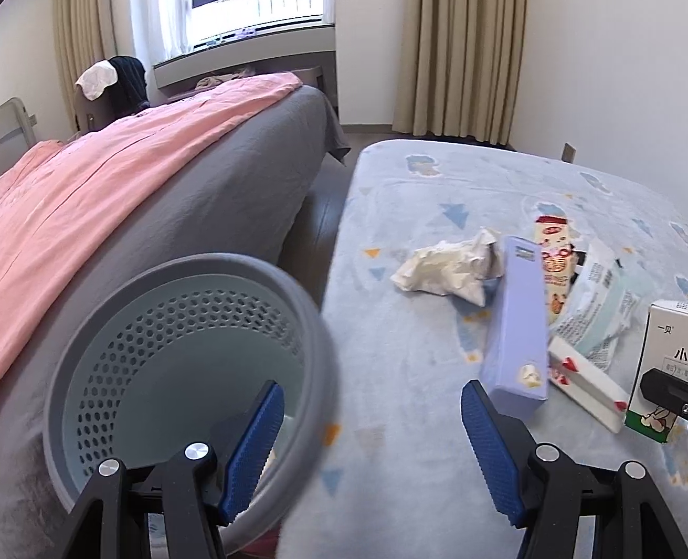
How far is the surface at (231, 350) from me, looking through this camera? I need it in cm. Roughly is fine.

35 centimeters.

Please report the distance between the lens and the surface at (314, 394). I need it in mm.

177 millimeters.

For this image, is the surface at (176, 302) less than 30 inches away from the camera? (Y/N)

Y.

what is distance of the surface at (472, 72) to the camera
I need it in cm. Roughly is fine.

145 centimeters.

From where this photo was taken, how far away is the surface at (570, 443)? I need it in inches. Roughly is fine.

6 inches.

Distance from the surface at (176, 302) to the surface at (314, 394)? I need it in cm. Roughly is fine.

21 centimeters.

